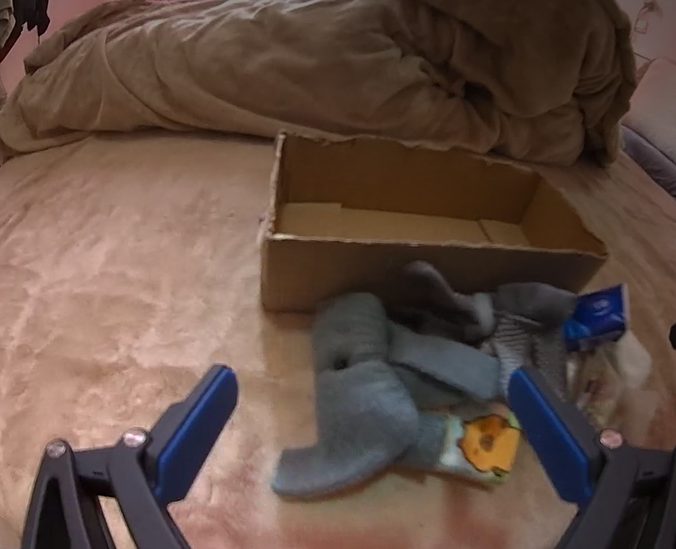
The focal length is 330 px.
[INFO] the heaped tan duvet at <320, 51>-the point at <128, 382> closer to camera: point at <128, 382>
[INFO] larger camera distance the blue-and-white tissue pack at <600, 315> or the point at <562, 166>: point at <562, 166>
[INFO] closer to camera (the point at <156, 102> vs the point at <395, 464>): point at <395, 464>
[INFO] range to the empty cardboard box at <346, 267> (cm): 17
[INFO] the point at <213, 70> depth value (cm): 34
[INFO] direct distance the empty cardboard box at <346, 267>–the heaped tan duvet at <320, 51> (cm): 30
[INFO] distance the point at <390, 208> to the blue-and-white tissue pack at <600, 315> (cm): 20
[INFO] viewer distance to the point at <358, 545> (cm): 13
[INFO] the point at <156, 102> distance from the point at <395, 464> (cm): 49
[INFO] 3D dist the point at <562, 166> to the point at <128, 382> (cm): 72
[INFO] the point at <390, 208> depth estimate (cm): 29
